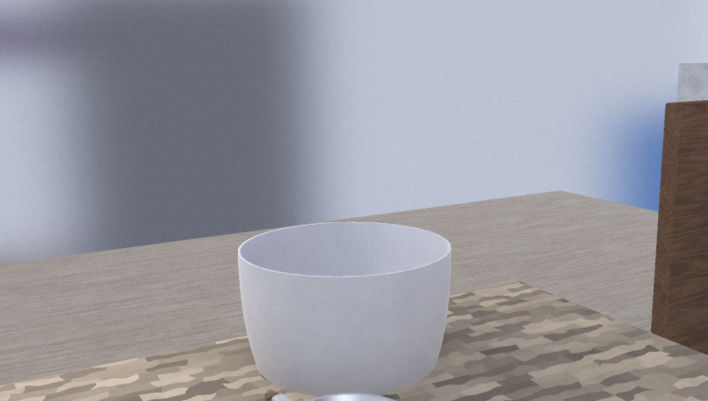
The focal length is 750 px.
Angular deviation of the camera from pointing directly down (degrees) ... 79
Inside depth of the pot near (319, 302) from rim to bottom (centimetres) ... 13.3
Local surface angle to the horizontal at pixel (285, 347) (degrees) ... 82
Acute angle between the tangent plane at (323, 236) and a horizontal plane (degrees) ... 89
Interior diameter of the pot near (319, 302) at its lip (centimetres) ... 23.8
